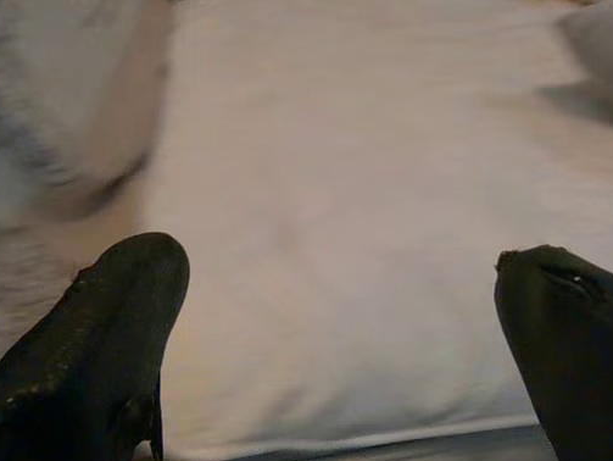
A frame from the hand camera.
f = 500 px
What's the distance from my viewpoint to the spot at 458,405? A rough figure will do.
364 millimetres
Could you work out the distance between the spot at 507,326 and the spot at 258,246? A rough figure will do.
353 millimetres
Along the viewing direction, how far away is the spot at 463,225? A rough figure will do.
447 millimetres
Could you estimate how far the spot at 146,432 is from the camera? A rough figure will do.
80 millimetres
